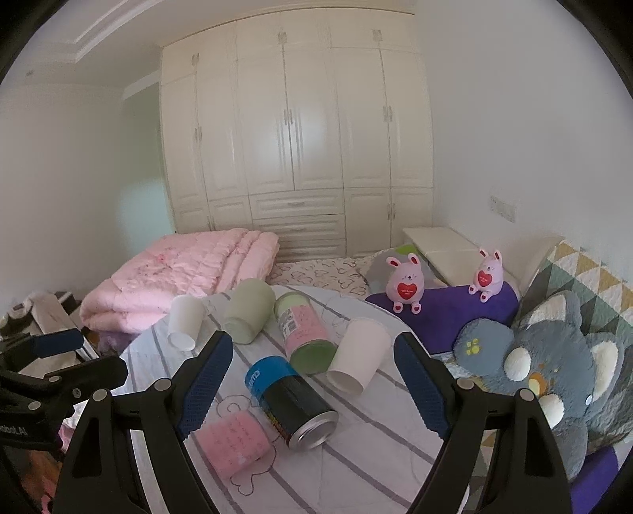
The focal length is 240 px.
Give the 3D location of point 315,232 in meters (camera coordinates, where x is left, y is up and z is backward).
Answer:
(-0.035, 0.329, -2.080)

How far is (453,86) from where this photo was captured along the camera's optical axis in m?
1.109

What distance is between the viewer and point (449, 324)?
654 millimetres

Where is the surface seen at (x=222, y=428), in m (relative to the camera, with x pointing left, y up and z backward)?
(0.090, -0.158, -0.197)

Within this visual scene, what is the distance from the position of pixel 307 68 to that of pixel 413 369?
2.171m

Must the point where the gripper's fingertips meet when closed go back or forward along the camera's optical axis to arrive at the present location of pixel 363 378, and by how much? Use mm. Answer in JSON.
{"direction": "forward", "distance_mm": 139}

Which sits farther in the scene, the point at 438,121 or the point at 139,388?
the point at 438,121

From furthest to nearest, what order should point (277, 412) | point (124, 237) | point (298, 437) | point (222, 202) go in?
point (124, 237), point (222, 202), point (277, 412), point (298, 437)

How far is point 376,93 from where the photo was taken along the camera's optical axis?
153.3 cm

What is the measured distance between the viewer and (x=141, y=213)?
2643 mm

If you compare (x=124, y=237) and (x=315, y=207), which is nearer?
(x=315, y=207)

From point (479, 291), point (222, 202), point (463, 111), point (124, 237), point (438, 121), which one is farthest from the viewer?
point (124, 237)

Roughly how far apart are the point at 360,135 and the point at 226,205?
128.6 centimetres

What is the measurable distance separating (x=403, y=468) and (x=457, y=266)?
1135 millimetres

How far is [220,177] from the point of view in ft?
6.234

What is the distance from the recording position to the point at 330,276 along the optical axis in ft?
4.945

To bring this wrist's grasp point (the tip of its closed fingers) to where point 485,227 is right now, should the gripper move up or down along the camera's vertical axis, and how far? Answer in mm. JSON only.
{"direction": "up", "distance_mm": 292}

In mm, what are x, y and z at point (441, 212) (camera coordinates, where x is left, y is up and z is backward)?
(-1056, 481, -1753)

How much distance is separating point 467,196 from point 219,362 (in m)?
1.714

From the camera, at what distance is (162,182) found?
2.990 metres

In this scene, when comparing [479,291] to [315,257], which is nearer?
[479,291]

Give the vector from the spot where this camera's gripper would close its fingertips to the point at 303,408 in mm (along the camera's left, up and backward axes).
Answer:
(9, -100, -85)

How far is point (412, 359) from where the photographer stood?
0.296ft

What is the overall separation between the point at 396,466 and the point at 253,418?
0.532 ft

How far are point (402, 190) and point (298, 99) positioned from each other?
1.151 meters

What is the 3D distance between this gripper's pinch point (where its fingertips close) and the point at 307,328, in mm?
200

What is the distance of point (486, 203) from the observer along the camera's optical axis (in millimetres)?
1122
